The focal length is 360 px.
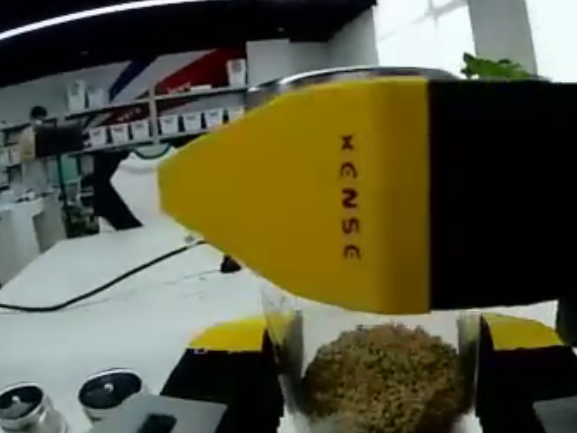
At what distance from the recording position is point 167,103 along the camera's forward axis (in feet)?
16.085

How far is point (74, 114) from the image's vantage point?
4485 millimetres

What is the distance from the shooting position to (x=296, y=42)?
208.29 inches

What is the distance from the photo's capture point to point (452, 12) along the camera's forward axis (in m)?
2.704

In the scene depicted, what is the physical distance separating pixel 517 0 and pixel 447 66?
3.540ft

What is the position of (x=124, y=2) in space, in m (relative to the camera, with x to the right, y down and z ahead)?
(-1.849, -2.033, 2.999)

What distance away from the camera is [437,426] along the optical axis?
0.262 ft

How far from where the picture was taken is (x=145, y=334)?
1.386 feet

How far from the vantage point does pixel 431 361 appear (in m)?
0.078

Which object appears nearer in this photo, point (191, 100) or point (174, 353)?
point (174, 353)

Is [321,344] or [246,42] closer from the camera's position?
[321,344]

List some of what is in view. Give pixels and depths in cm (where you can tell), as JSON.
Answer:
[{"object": "white desk", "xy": [76, 342]}, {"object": "seasoning bottle", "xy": [385, 413], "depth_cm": 8.0}]

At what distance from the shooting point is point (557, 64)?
1823mm

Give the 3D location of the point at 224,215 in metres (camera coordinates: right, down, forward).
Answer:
(-0.010, 0.000, 0.057)

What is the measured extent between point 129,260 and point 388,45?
4075mm

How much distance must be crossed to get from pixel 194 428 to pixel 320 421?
0.127 ft

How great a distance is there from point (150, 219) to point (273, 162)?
1.253 meters
